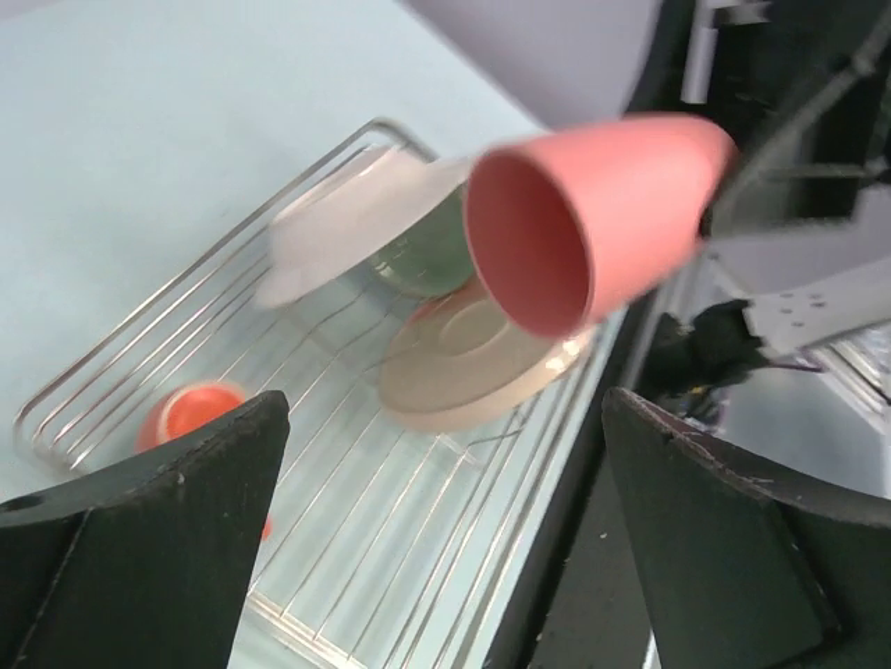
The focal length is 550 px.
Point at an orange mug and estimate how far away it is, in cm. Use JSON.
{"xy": [582, 215], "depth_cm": 18.6}
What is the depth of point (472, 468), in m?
0.538
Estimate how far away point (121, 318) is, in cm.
44.0
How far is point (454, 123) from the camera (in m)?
0.750
